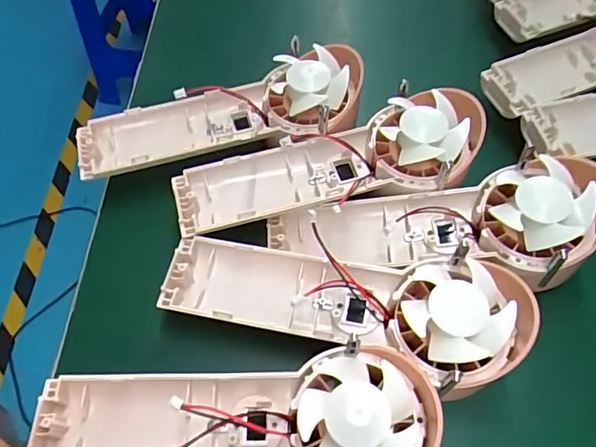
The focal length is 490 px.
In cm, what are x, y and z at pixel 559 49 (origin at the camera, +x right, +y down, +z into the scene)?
(17.7, -11.8, 33.4)

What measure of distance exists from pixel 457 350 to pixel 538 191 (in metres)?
0.093

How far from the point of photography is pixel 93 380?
23.0 cm

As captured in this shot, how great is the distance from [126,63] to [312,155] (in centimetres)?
108.9

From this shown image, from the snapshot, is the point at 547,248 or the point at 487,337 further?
the point at 547,248

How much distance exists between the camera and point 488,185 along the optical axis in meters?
0.273

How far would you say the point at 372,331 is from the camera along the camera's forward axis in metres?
0.247

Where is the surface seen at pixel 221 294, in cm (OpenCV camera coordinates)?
(-4.2, 3.9, 27.1)

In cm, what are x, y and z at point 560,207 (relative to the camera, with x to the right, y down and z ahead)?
(12.9, -0.8, 24.2)

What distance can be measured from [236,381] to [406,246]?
4.70 inches

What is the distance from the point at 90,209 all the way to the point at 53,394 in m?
1.044

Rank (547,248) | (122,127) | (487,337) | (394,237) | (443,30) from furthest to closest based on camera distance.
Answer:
1. (443,30)
2. (122,127)
3. (394,237)
4. (547,248)
5. (487,337)

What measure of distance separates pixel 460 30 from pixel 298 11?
0.863ft

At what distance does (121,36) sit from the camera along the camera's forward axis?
4.746 ft

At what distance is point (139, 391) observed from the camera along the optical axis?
0.231m

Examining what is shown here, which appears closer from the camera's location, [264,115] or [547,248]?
[547,248]

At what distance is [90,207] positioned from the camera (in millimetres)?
1190

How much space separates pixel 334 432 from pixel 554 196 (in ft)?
0.507

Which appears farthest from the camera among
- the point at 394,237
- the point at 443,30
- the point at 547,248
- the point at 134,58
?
the point at 134,58

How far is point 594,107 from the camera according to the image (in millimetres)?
308

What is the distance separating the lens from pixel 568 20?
13.13 inches

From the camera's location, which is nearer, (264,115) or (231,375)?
(231,375)

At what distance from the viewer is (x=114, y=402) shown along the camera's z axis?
0.758ft
